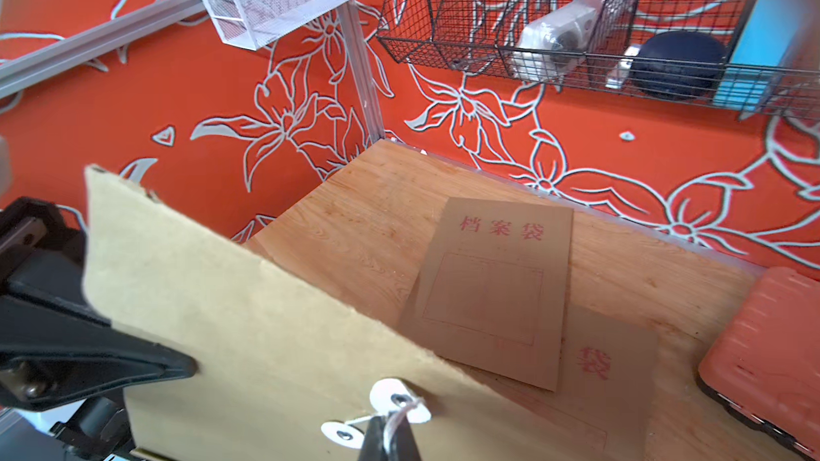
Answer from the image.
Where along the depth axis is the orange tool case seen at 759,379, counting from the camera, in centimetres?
35.0
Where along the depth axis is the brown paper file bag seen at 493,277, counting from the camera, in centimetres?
56.9
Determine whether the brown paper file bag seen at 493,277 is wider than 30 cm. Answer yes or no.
no
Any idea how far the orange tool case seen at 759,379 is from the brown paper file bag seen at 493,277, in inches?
12.3
